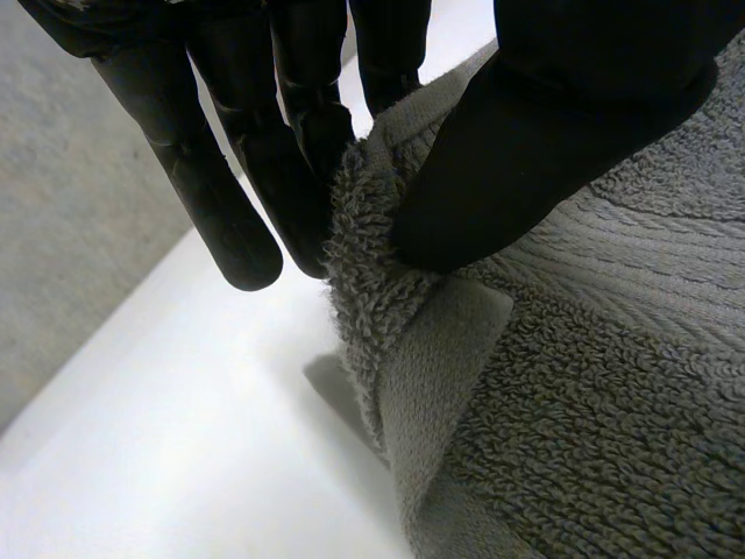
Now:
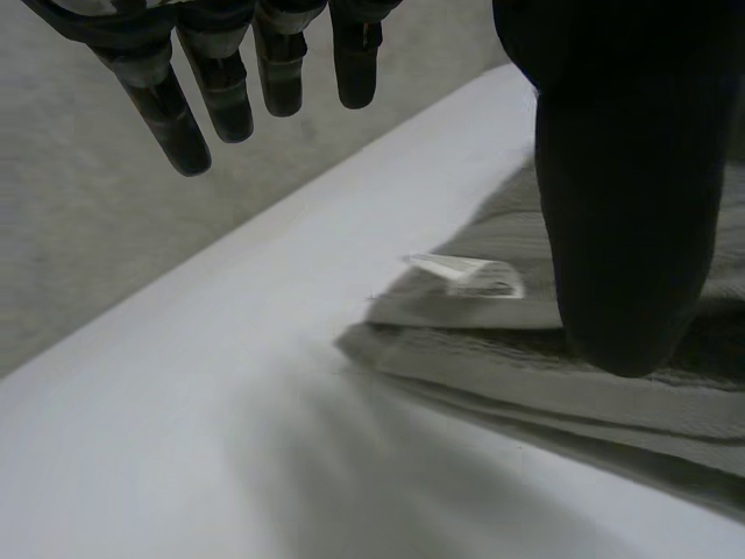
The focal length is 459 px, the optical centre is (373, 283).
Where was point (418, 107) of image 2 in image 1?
out of view
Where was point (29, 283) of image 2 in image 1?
[132, 184]
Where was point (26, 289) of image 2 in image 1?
[131, 191]
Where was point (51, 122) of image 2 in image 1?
out of view
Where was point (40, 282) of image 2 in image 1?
[142, 181]
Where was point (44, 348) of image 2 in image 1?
[165, 253]
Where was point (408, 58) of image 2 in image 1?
out of view
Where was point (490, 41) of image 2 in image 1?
out of view
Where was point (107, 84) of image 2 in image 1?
out of view
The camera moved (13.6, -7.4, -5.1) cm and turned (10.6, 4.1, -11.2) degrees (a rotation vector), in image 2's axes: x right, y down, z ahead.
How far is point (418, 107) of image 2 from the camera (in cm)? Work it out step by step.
Same point in image 1: out of view, so can't triangulate
Depth ≈ 86.4 cm
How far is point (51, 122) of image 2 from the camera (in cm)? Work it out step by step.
Same point in image 1: out of view, so can't triangulate
Depth ≈ 55.5 cm
